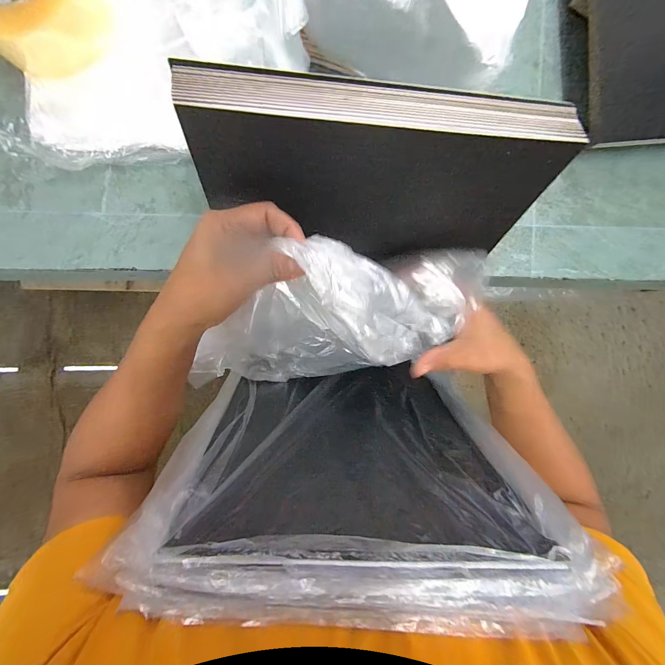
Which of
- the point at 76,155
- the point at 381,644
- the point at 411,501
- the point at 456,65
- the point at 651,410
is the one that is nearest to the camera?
the point at 381,644

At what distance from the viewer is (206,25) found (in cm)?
31.5

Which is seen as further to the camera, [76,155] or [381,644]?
[76,155]

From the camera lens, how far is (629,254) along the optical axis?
390mm

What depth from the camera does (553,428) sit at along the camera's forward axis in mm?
298

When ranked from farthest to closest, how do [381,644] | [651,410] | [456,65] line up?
[651,410] > [456,65] > [381,644]

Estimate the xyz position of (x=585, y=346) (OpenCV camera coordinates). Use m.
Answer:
(1.054, 0.060, 1.295)

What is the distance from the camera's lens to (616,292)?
122.6 centimetres

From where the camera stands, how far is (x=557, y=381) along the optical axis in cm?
133.3

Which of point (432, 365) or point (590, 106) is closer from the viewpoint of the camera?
point (432, 365)

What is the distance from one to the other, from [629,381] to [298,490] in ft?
5.589

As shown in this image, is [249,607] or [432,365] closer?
[249,607]

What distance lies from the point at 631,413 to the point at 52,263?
198.3 centimetres

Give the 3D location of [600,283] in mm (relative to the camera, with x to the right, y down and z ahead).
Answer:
(1040, -190, 1206)

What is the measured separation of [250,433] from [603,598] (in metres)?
0.263

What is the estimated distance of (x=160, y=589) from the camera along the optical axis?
17.8 cm

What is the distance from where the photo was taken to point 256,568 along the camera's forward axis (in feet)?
0.583

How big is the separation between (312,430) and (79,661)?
0.617 feet

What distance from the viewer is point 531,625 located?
0.185 metres

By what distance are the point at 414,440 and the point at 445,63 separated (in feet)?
1.182

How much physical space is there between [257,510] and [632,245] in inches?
20.44

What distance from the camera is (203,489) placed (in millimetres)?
217

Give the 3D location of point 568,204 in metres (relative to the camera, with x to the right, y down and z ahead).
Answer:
(0.290, -0.158, 0.383)
